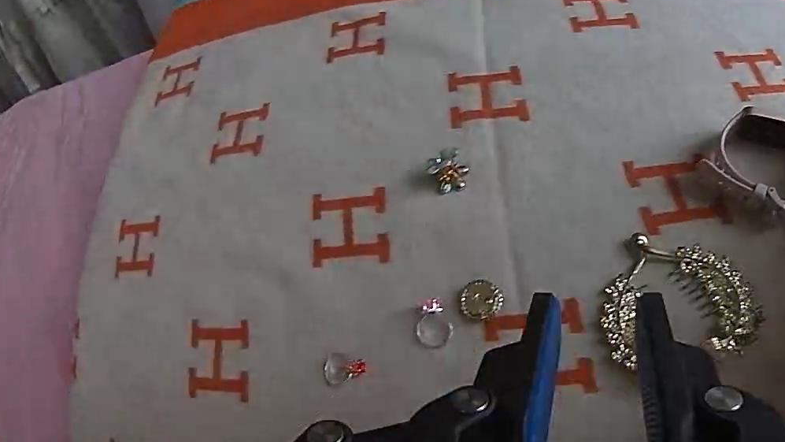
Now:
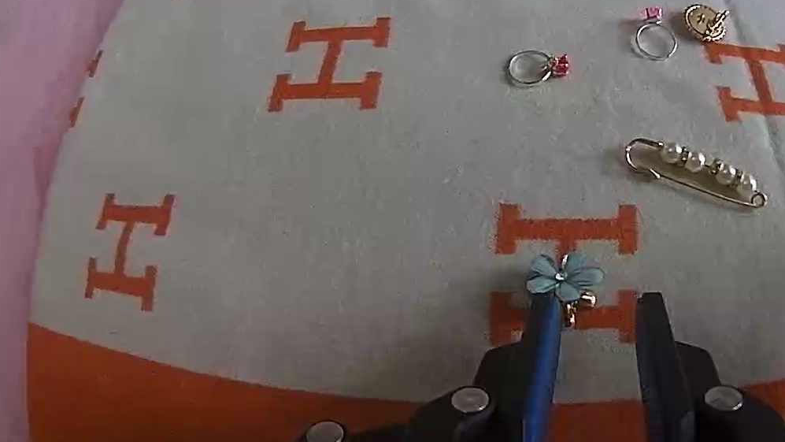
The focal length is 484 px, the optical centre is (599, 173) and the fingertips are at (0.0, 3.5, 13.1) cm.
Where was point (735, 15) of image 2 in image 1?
[520, 274]
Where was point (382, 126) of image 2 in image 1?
[255, 416]
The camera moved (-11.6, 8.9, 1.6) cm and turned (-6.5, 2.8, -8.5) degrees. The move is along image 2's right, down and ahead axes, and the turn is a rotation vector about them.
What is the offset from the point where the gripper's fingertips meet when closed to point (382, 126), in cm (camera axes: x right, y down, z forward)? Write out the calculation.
Same point in image 1: (255, 416)
Lens distortion: too large to triangulate
Depth by eye ≈ 15.6 cm
Right of the camera ≈ -7.5 cm
Down from the camera ≈ -1.6 cm
From the fingertips = (right, down, depth) − fingertips = (-7.5, -1.6, 15.6) − (0.0, 3.5, 13.1) = (-7.5, -5.1, 2.5) cm
Between the fingers? no
